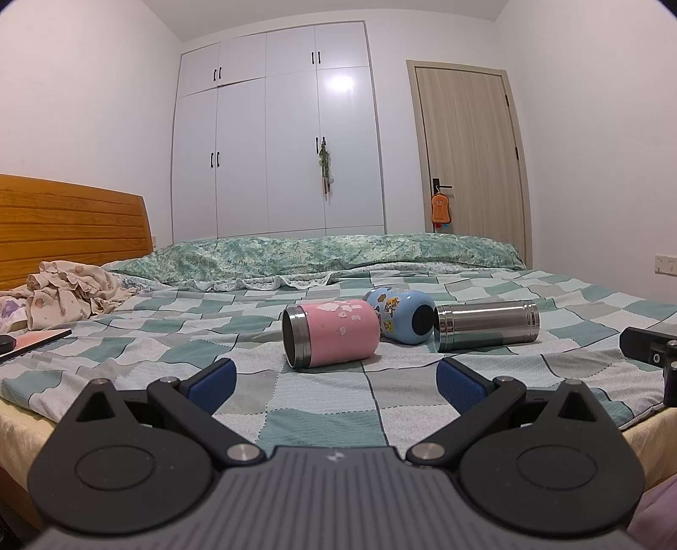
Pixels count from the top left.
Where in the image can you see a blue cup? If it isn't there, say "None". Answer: <400, 315>
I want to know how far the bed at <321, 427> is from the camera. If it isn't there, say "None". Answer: About 0.8 ft
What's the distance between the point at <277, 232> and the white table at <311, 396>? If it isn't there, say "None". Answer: None
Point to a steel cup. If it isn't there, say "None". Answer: <486, 324>
